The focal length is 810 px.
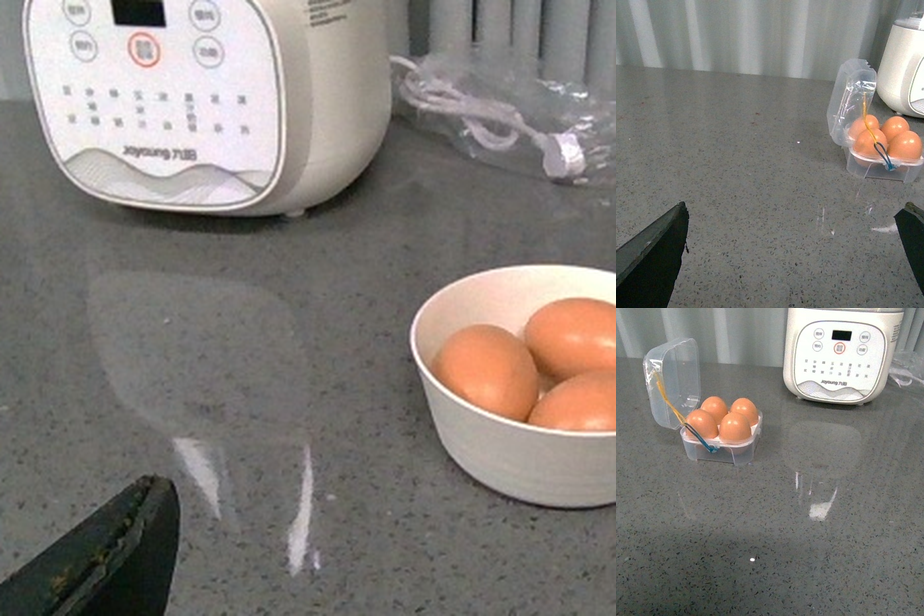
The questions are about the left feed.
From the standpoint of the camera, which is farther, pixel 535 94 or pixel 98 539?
pixel 535 94

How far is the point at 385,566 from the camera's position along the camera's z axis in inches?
10.63

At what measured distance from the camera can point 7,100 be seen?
2.673 feet

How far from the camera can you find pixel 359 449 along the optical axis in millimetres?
325

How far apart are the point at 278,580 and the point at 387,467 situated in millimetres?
66

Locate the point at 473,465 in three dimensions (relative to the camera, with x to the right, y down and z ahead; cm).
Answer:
(6.1, 5.8, 29.0)

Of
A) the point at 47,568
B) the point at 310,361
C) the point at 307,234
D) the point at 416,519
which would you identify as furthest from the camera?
the point at 307,234

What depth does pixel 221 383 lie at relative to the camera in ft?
1.22

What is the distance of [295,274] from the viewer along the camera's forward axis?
0.46 metres

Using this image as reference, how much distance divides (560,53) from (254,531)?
20.73 inches

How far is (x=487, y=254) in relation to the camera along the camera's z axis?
470 millimetres

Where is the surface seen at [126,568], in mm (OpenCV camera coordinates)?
(-19, 27, 88)

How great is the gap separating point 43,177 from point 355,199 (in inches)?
9.19

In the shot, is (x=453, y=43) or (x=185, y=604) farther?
(x=453, y=43)

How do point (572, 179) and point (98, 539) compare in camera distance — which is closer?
point (98, 539)

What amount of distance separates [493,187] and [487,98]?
97mm

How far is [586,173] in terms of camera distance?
55.0cm

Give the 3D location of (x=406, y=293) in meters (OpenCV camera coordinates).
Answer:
(0.053, -0.008, 0.433)

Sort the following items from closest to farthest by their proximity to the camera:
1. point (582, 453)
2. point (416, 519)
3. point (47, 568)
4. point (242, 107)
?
point (47, 568), point (582, 453), point (416, 519), point (242, 107)

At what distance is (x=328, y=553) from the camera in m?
0.28

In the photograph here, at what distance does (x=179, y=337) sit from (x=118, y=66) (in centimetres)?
16.0

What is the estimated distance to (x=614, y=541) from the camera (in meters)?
0.27
